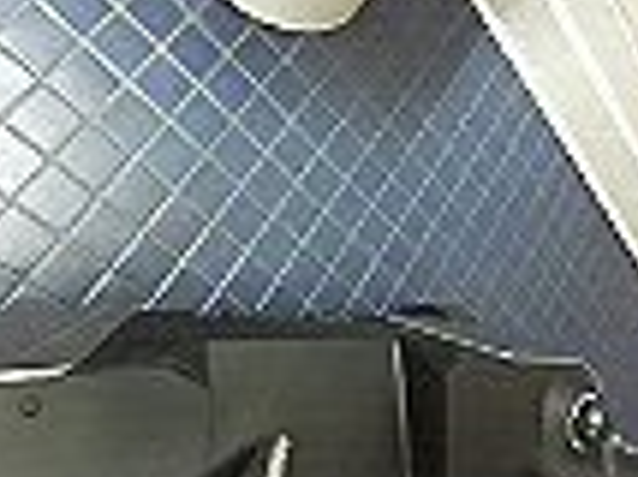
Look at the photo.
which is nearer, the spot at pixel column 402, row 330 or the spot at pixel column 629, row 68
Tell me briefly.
The nearer one is the spot at pixel column 402, row 330.
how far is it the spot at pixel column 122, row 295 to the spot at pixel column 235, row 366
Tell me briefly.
Best guess: 22.4 centimeters.
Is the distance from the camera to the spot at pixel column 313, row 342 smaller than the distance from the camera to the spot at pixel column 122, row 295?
Yes
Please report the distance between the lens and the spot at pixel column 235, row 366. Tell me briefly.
It's about 38.3 centimeters away.
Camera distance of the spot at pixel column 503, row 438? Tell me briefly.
Its depth is about 44.7 centimeters.
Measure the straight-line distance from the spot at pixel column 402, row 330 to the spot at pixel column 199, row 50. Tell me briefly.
My estimate is 37.9 centimeters.
